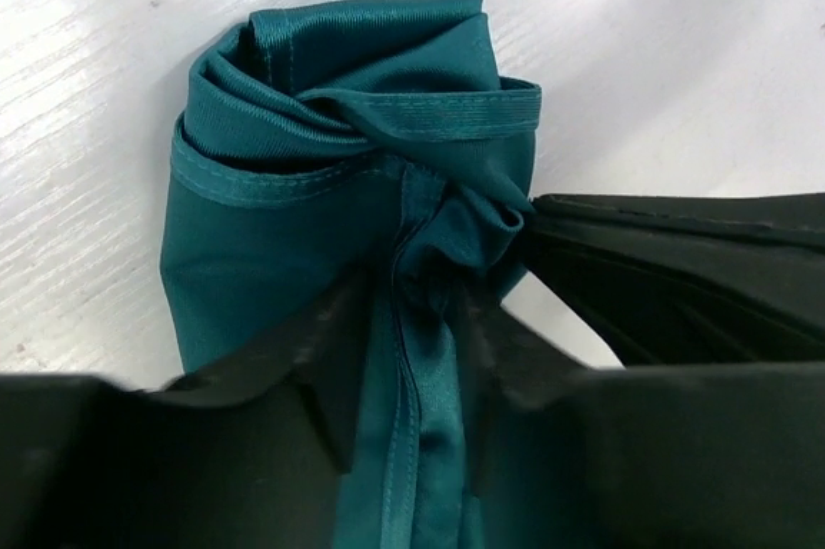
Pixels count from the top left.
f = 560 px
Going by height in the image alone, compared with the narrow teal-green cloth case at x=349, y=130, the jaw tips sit lower.
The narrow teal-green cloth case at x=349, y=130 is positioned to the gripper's left.
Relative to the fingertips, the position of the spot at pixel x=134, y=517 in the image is lower.
